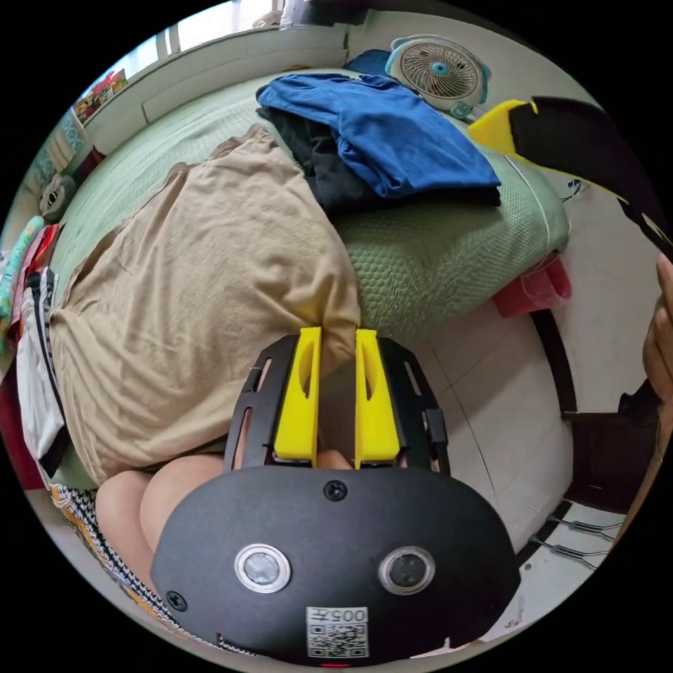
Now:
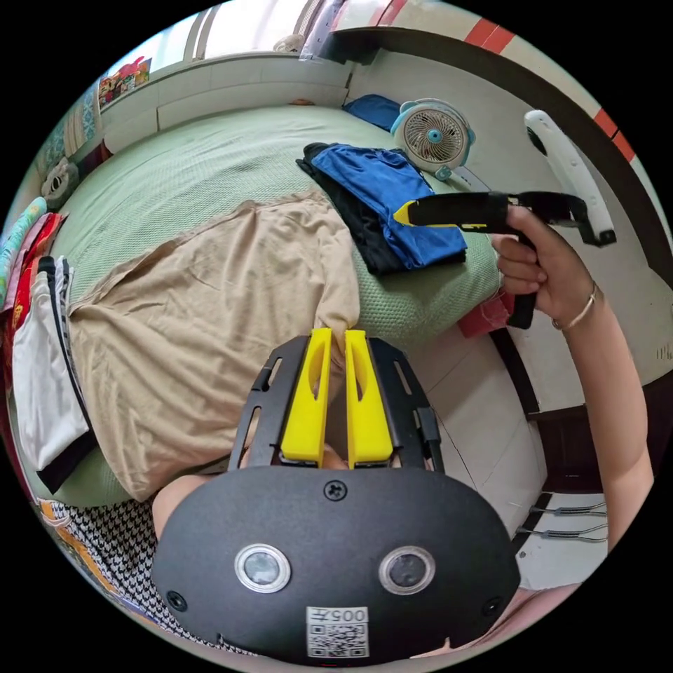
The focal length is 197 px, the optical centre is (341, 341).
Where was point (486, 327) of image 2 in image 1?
[527, 306]
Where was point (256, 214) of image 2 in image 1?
[185, 176]
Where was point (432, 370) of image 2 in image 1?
[460, 356]
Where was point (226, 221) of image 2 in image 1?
[156, 195]
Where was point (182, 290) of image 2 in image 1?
[111, 282]
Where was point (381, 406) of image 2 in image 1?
moved
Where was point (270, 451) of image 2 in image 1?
on the gripper
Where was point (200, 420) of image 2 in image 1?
[121, 427]
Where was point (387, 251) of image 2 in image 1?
[344, 174]
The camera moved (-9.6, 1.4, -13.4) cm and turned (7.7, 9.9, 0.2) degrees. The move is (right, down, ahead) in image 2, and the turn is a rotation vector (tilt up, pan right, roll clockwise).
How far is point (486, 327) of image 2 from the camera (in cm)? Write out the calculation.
In image 1: (527, 306)
Lens distortion: too large to triangulate
Estimated depth ≈ 83.3 cm
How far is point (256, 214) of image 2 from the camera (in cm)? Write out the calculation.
In image 1: (185, 176)
Lens distortion: too large to triangulate
Estimated depth ≈ 28.3 cm
